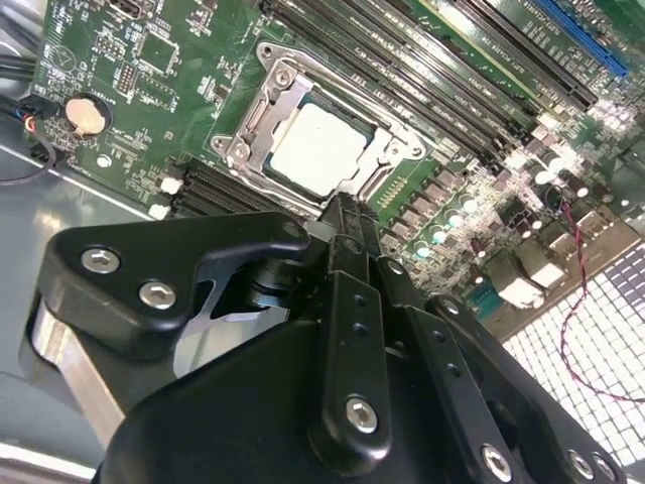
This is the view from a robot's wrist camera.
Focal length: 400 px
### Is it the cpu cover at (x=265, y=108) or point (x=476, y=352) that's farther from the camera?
cpu cover at (x=265, y=108)

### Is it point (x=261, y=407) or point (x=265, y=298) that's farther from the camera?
point (x=265, y=298)

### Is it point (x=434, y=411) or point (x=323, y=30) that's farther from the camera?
point (x=323, y=30)

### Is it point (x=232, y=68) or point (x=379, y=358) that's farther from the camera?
point (x=232, y=68)

